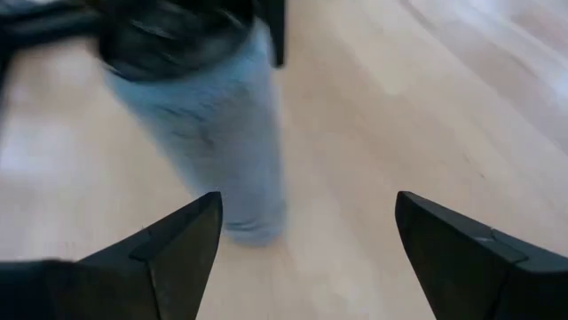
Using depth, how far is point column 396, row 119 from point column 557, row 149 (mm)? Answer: about 128 millimetres
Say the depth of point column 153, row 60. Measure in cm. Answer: about 11.1 centimetres
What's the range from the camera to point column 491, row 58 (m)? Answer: about 0.298 metres
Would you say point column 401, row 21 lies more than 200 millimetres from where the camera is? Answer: yep
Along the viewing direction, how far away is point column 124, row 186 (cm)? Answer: about 24.4 centimetres
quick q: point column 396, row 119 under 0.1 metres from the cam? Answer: nope
